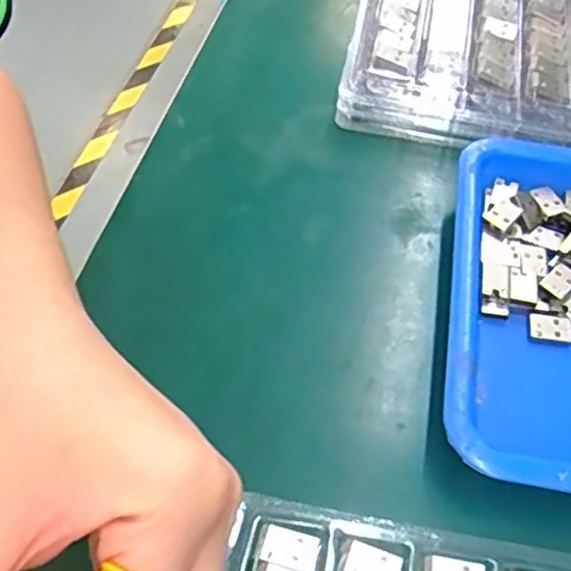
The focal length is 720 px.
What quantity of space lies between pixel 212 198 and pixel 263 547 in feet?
0.56

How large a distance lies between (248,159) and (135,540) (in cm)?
24.7

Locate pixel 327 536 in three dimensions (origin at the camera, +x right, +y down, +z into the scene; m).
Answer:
(0.015, 0.085, 0.248)

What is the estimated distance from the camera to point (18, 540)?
159mm

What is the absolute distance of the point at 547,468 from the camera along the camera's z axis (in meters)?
0.25

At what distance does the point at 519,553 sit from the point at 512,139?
195 mm

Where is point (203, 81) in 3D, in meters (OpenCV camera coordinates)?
(-0.046, -0.117, 0.407)

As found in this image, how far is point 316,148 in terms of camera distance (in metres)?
0.38

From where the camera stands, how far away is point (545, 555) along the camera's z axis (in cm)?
25.1

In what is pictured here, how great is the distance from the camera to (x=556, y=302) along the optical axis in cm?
30.6

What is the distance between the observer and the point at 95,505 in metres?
0.16

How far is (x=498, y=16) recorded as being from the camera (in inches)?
16.17

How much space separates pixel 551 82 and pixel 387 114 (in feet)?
0.29

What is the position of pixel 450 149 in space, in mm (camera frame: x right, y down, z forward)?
(89, -73, 375)

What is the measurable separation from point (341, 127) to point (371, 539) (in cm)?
22.2

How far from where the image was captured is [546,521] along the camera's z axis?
252 millimetres

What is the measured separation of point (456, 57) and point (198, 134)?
0.15 meters

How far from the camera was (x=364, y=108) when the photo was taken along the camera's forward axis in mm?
380
